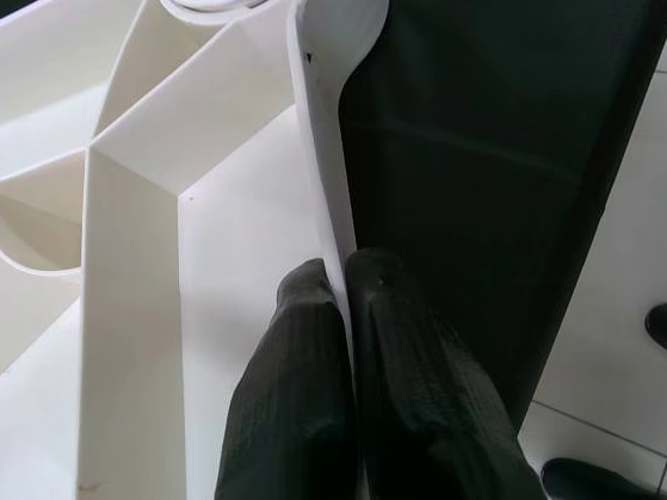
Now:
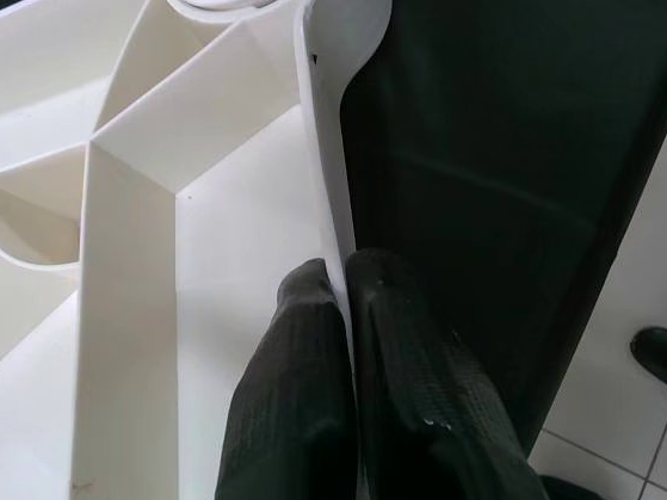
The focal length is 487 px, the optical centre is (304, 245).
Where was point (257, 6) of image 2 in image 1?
moved
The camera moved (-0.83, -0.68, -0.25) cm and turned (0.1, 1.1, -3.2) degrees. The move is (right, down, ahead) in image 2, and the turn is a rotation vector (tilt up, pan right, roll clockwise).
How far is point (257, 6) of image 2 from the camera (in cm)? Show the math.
Match in image 1: it moved, so can't triangulate
Depth ≈ 11.4 cm
